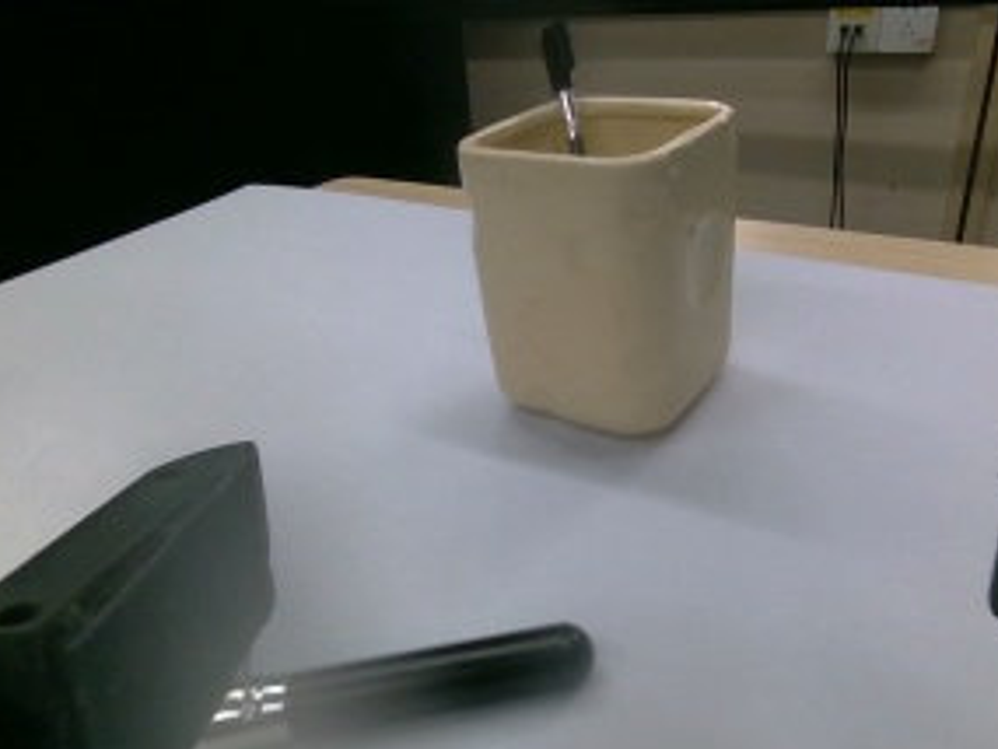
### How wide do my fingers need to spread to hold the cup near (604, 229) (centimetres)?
I'd estimate 9.4 centimetres.

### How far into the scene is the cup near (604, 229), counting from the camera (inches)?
Roughly 9.5 inches from the viewpoint.

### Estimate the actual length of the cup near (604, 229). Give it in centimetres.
I'd put the cup near (604, 229) at 13.3 centimetres.

